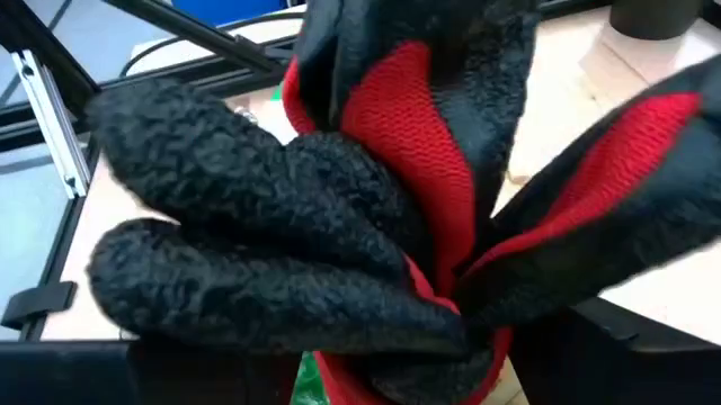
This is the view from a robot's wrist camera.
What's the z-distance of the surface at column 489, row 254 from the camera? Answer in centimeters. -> 7.4
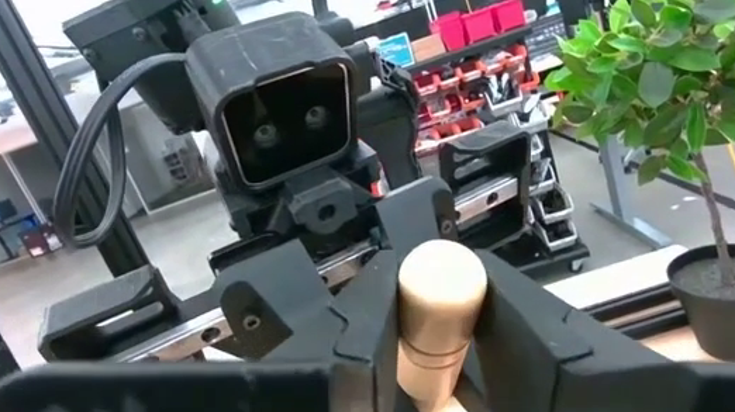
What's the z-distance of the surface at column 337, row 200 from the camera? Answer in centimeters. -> 16.7
